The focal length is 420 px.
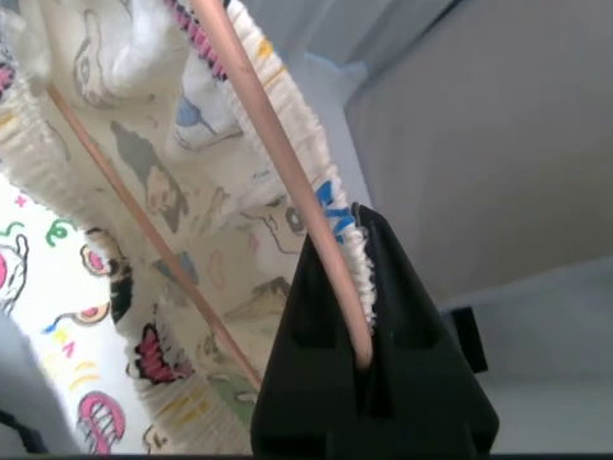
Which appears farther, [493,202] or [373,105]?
[373,105]

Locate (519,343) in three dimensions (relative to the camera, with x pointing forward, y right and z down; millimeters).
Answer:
(1162, 607, 323)

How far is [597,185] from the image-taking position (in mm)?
912

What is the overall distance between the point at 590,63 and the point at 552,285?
53.2 cm

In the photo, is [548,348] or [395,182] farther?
[395,182]

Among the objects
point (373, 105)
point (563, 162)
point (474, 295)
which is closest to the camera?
point (563, 162)

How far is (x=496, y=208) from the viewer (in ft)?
3.659

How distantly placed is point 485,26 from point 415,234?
633mm

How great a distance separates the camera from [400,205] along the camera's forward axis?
55.02 inches

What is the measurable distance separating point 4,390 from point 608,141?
4.652 ft

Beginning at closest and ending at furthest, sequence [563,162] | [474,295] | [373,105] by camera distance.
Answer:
[563,162] < [474,295] < [373,105]

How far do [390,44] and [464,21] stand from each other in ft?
1.442

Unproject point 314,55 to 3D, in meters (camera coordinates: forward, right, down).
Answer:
(1.591, 0.033, -0.674)

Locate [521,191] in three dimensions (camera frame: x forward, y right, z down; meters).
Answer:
(1.055, 0.557, -0.101)

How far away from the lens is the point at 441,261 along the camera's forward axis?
1.274 metres

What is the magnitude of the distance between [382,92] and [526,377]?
101.6cm

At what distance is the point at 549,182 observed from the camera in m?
0.994

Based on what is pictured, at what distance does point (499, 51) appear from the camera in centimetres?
108.0

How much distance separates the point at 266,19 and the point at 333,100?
1.295ft

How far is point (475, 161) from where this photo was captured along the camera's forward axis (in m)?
1.157

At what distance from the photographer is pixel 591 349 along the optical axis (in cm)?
99.2

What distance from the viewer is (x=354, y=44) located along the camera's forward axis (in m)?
1.579

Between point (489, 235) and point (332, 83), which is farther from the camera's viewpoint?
point (332, 83)
